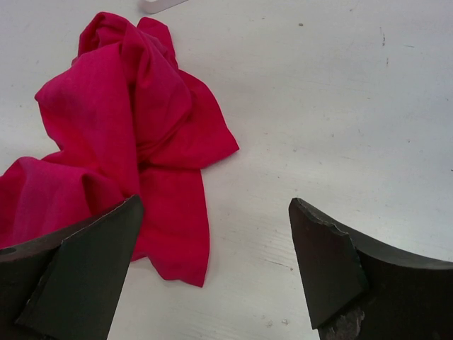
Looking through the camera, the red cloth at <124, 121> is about 25 cm away.
